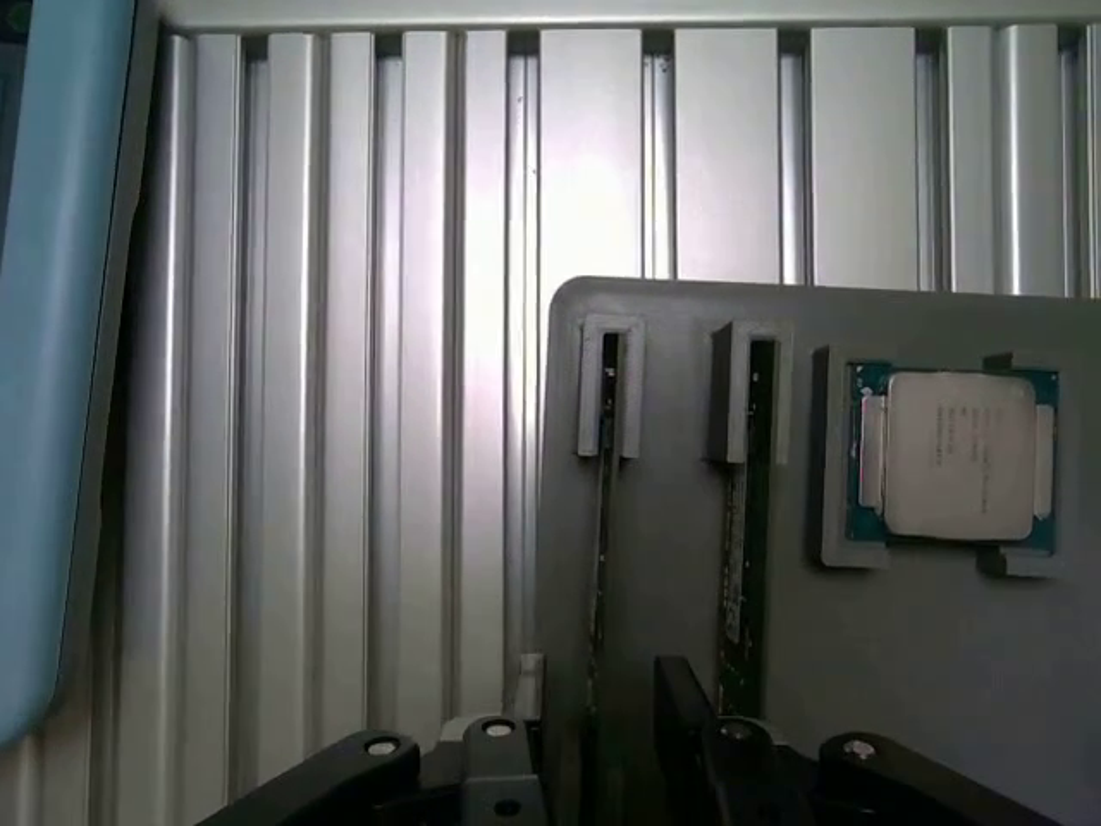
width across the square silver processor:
3.9 cm
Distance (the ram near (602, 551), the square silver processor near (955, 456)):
9.3 cm
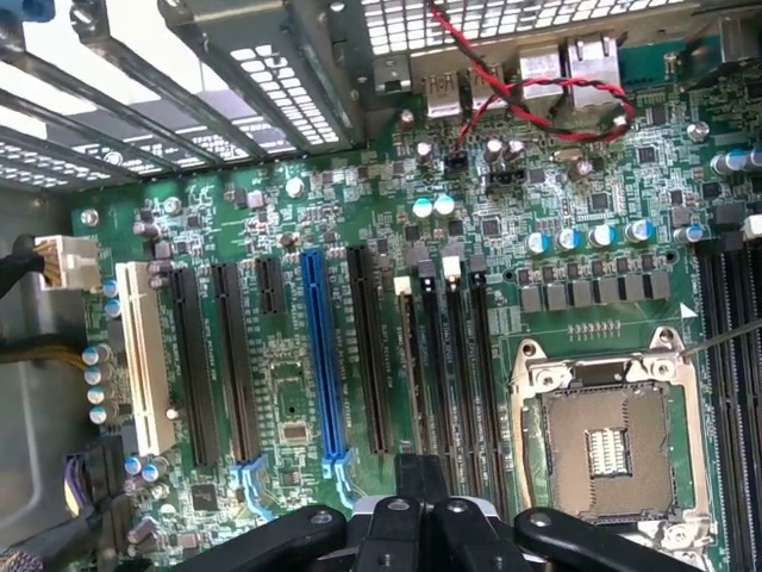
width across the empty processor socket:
4.7 cm
